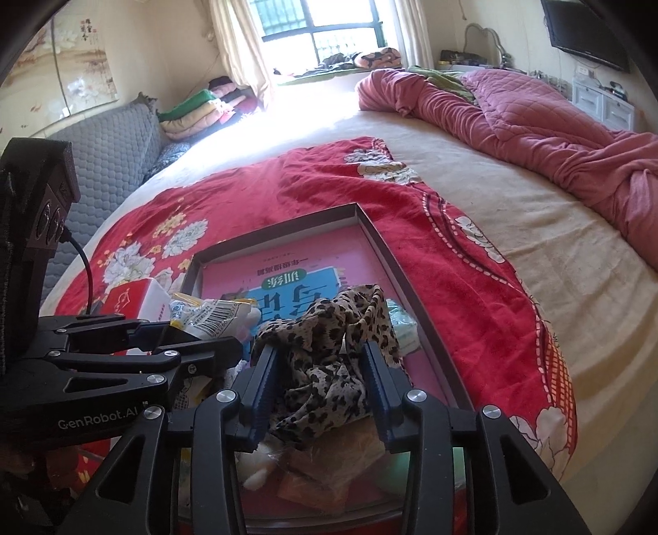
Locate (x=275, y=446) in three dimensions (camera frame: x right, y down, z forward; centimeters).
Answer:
(-3.0, 10.2, 13.2)

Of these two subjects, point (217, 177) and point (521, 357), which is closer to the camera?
point (521, 357)

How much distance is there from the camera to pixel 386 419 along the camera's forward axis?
0.070 metres

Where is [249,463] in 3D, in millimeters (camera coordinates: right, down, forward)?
(-45, 108, 119)

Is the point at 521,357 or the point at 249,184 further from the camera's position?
the point at 249,184

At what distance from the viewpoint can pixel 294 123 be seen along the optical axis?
96.1 cm

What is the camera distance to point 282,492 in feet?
0.405

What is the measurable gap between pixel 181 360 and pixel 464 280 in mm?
239

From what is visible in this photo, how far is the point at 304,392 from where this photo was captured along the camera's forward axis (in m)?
0.104

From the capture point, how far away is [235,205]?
0.460 metres

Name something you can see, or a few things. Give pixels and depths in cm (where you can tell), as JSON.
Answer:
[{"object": "grey sofa", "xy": [111, 152]}, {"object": "leopard-print cloth", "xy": [324, 341], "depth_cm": 11.7}]

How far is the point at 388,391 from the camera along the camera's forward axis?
3.15 inches

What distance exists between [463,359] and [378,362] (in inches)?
4.59

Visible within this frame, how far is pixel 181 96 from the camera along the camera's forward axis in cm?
180.0

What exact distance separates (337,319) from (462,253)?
18.9 cm

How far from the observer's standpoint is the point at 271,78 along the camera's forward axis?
1871mm

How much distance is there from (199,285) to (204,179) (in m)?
0.453

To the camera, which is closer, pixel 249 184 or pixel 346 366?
pixel 346 366
